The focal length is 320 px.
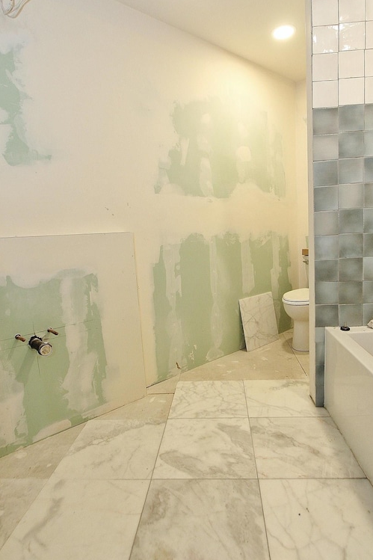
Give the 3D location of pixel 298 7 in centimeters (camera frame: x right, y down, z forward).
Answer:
(71, -172, 192)

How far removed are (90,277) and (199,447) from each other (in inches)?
41.9

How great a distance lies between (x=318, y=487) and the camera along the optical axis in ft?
4.07

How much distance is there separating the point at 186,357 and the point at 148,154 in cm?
145

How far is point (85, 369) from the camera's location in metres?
1.85

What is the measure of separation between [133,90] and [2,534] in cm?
225

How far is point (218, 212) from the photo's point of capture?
8.13 feet

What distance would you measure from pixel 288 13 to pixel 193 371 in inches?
99.3

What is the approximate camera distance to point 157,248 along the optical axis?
2.16 m

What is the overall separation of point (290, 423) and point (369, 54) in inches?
75.9

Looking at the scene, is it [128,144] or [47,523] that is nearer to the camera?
[47,523]

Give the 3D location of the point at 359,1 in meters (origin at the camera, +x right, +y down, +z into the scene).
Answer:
(0.86, -1.37, 1.48)

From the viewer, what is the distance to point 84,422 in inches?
73.3

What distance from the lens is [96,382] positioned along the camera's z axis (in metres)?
1.90

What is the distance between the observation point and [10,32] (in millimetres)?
1564

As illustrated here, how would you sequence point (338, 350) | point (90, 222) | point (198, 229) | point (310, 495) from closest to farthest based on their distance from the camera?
1. point (310, 495)
2. point (338, 350)
3. point (90, 222)
4. point (198, 229)

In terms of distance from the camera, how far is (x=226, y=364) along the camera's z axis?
2.45 m

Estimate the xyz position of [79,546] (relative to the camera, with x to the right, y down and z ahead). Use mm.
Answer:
(-358, 903, 1121)

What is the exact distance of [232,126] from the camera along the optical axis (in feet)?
8.16

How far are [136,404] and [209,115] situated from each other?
2087 millimetres

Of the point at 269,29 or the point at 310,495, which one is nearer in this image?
the point at 310,495

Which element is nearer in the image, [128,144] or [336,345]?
[336,345]

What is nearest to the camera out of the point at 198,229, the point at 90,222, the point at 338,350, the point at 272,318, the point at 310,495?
the point at 310,495
